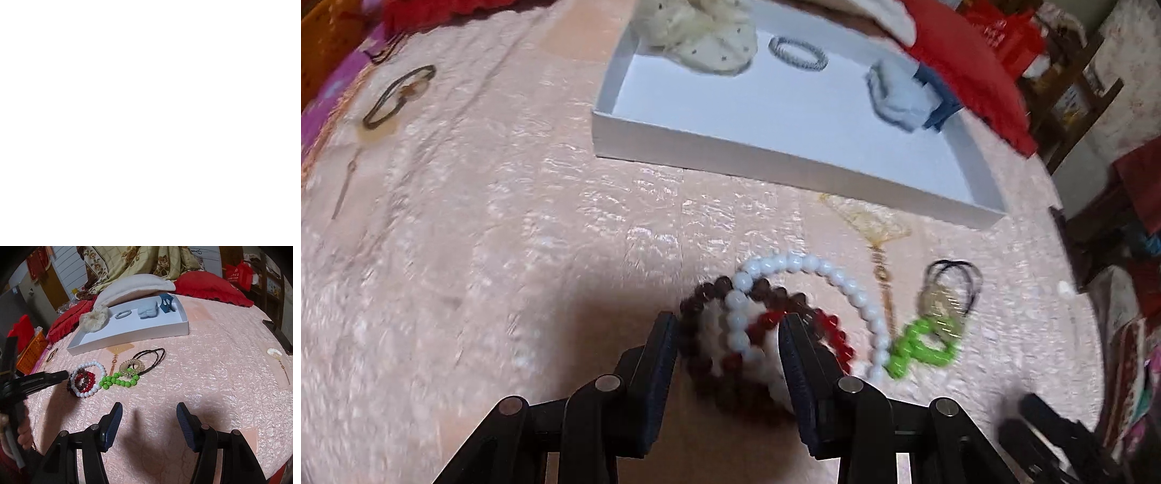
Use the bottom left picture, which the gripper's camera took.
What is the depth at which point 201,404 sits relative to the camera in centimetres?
13.8

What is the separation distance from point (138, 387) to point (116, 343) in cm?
13.2

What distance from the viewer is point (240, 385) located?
0.13 meters

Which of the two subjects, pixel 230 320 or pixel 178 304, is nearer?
pixel 230 320

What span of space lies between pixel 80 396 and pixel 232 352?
1.023ft

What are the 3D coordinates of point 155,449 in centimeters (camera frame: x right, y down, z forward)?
(1.0, 9.2, 12.0)

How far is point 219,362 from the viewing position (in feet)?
0.54

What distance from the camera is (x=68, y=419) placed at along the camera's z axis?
172mm

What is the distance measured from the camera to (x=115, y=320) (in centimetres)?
33.5

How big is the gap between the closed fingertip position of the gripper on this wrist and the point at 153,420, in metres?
0.03

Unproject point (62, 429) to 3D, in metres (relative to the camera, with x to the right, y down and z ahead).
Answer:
(-0.173, 0.108, 0.160)

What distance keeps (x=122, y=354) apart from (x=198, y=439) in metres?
0.21

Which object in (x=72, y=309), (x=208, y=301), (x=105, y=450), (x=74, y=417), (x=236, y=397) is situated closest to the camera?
(x=105, y=450)

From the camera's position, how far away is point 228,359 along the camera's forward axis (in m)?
0.16

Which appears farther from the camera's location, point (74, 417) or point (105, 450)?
point (74, 417)

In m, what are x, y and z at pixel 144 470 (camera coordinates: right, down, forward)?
(-0.004, 0.118, 0.106)

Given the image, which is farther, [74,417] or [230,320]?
[230,320]

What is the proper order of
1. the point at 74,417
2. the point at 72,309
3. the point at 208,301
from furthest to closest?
the point at 72,309, the point at 208,301, the point at 74,417

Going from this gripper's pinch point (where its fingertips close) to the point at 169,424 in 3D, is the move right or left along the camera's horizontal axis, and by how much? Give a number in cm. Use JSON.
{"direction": "right", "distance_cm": 2.7}

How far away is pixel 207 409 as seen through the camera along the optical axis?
13.1 cm

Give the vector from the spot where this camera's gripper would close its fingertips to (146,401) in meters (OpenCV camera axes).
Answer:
(-0.003, 0.000, 0.032)

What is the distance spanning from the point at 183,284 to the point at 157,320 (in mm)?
299

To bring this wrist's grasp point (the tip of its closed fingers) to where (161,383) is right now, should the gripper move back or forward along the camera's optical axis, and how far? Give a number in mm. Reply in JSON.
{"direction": "forward", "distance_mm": 42}

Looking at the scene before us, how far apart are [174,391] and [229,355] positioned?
12.7 cm

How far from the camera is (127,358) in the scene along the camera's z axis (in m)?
0.22

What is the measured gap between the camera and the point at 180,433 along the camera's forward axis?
0.410 ft

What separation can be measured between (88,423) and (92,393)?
0.06 m
